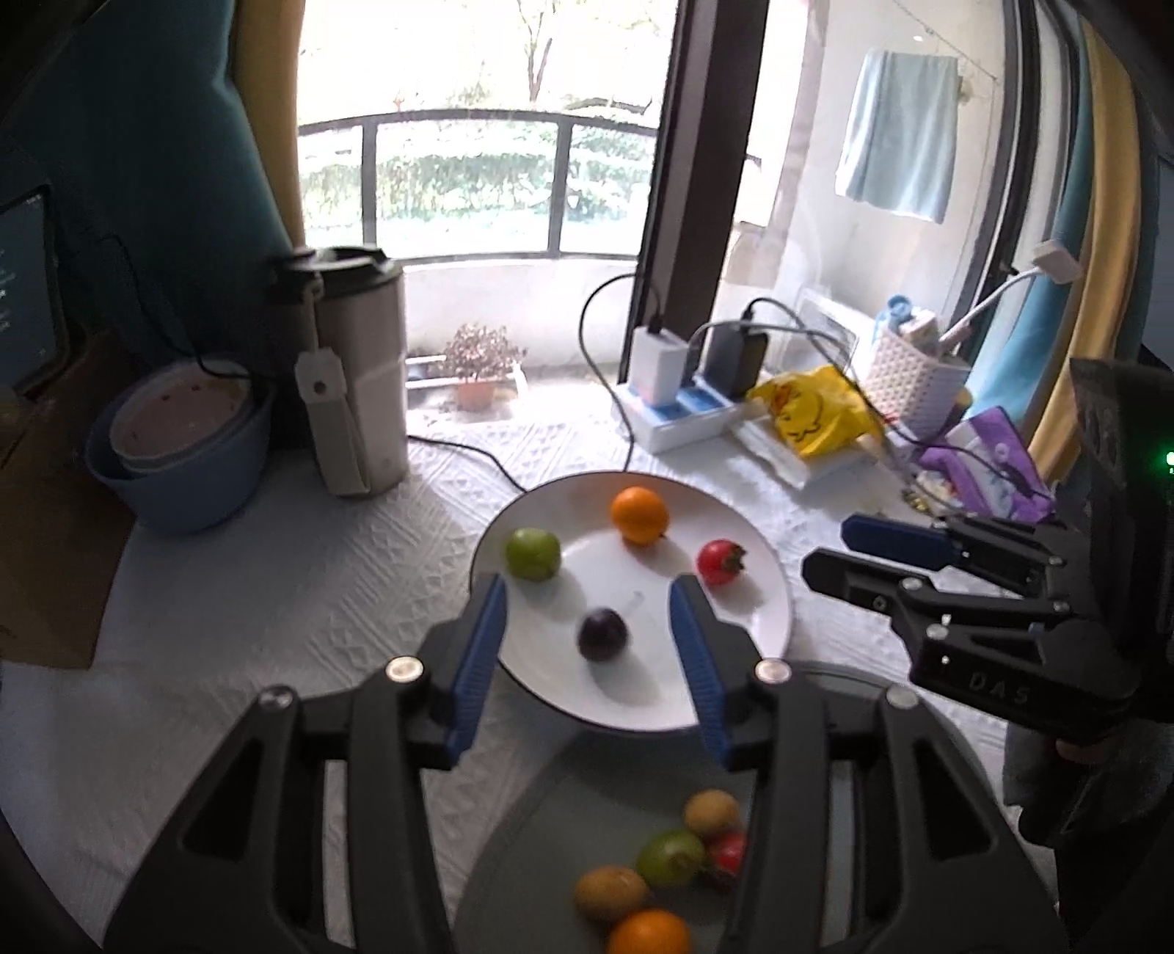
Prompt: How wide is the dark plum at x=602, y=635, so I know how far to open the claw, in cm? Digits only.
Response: 2.6

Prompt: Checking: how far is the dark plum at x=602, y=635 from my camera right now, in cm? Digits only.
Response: 20.4

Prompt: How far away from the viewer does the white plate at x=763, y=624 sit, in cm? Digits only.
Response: 22.7

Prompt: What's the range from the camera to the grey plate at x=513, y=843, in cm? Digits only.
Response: 14.3

